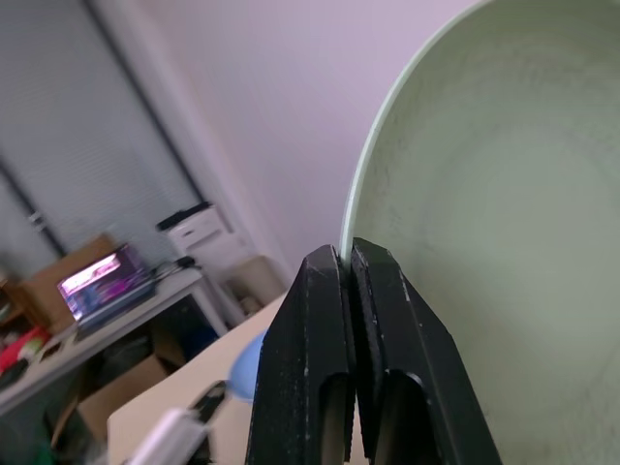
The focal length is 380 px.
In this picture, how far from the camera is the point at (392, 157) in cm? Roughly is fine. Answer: around 11 cm
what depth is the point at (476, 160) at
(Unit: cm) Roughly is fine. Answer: around 13 cm
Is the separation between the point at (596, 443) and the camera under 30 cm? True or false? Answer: true
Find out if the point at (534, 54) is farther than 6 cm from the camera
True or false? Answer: true
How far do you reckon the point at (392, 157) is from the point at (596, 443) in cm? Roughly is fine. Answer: around 11 cm
